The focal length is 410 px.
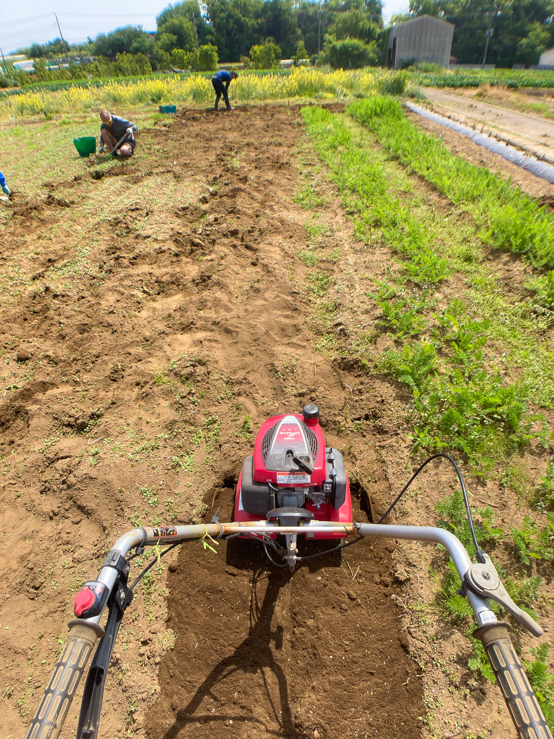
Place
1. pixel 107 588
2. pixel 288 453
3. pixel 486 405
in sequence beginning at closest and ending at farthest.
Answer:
pixel 107 588, pixel 288 453, pixel 486 405

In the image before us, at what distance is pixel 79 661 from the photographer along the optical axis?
1.18m

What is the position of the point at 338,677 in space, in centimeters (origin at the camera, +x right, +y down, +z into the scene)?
(37, 186, 248)

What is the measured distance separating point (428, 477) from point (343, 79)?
821 inches

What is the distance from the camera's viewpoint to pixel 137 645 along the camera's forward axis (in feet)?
8.59

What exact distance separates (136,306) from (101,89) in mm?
19023

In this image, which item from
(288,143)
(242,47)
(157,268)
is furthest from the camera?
(242,47)

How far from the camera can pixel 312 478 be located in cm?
258

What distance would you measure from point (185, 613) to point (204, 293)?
12.5 feet

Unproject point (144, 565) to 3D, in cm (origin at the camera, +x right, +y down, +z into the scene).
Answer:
(-97, 144, 300)

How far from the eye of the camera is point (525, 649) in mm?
2477

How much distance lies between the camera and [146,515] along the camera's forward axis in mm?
3273

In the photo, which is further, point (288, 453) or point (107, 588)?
point (288, 453)

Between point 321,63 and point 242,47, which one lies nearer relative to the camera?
point 321,63

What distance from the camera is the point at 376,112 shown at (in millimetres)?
11680

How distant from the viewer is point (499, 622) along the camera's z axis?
4.07 ft

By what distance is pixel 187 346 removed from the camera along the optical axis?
4.77 m

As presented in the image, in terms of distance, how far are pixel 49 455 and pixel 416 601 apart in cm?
327

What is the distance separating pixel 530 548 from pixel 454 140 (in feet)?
35.1

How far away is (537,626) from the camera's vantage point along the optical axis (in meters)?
1.30

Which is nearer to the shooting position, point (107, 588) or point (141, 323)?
point (107, 588)

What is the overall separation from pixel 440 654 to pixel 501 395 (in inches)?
86.8

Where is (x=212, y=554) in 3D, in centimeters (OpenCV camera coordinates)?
(-48, 138, 305)
